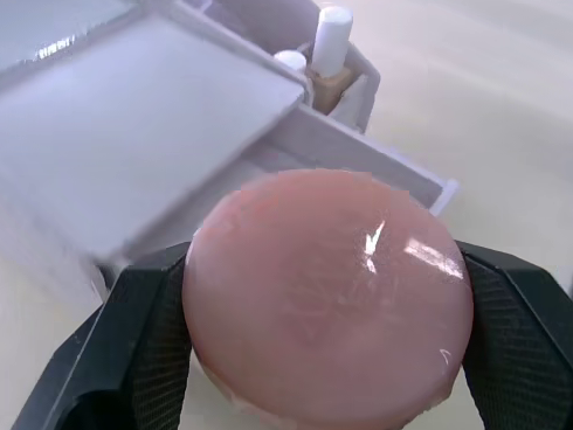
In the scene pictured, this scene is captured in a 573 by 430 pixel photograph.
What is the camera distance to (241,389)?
77mm

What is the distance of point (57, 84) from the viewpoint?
24.4cm

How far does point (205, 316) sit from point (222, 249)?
12mm

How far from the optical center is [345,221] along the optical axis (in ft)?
0.290

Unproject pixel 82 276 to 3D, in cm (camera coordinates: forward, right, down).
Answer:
(19.4, -8.7, 2.6)

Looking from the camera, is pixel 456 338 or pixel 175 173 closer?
pixel 456 338

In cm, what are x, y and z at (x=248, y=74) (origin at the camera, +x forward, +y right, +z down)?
(26.4, -2.2, -8.2)

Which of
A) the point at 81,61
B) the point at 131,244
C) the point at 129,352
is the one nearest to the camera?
the point at 129,352

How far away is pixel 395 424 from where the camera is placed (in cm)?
7.6

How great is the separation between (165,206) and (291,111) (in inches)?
3.92

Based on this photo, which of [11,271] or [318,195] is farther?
[11,271]

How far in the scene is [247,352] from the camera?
0.255ft

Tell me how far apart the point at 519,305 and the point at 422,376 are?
19 millimetres

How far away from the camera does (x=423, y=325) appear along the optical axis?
0.263 feet

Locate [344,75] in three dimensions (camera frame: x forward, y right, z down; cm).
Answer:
(35.1, 4.4, -10.7)

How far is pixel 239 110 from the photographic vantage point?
245 mm

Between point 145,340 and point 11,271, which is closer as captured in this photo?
point 145,340

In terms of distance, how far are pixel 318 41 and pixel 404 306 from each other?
278mm

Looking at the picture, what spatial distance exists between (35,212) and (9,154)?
41mm

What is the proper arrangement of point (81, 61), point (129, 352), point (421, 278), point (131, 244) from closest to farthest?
point (129, 352), point (421, 278), point (131, 244), point (81, 61)

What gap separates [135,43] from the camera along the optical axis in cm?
27.1

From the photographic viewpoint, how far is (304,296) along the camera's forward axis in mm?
81
